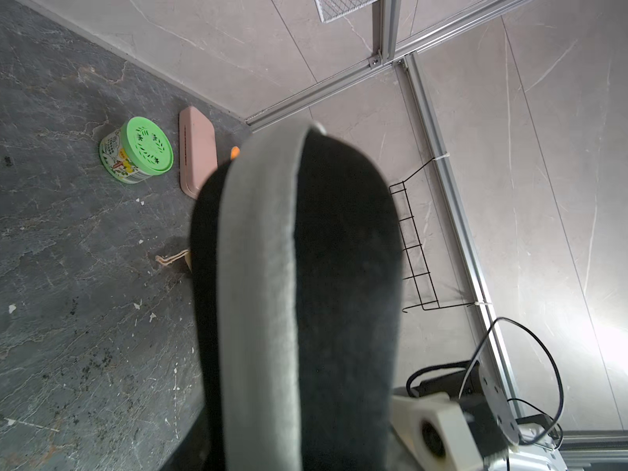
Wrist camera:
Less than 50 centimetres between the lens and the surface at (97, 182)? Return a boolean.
True
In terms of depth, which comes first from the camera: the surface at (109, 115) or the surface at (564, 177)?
The surface at (109, 115)
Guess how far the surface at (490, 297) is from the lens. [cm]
~72.6 centimetres
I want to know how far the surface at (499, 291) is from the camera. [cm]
~73.0 centimetres
